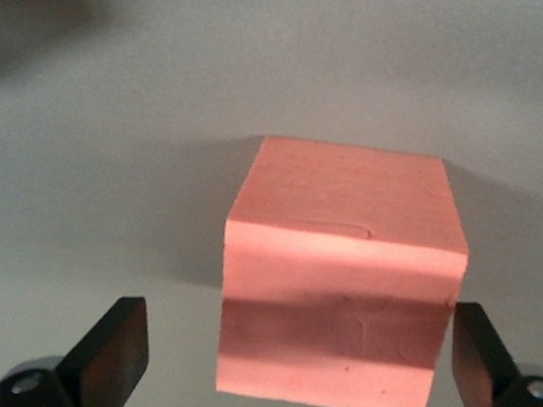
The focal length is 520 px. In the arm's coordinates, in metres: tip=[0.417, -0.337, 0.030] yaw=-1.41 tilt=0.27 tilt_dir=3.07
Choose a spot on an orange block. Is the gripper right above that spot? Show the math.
Orange block: at (344, 274)
Spot straight below the gripper: (300, 328)
Gap right in the picture ≈ 0.015 m
Gap up in the picture ≈ 0.036 m
Picture right, in the arm's axes = (cos(yaw), sin(yaw)) = (cos(-1.41), sin(-1.41)) = (0.160, -0.987)
Picture up, in the arm's axes = (-sin(yaw), cos(yaw)) = (0.987, 0.160)
Move = gap right × picture right + gap up × picture up = 0.015 × (0.160, -0.987) + 0.036 × (0.987, 0.160) = (0.038, -0.009) m
Target = tip + move = (0.417, -0.337) + (0.038, -0.009) = (0.455, -0.346) m
Length of the move = √(0.038² + (-0.009)²) = 0.039 m
Lined up (within 0.02 m)? 0.039 ≥ 0.02, so no
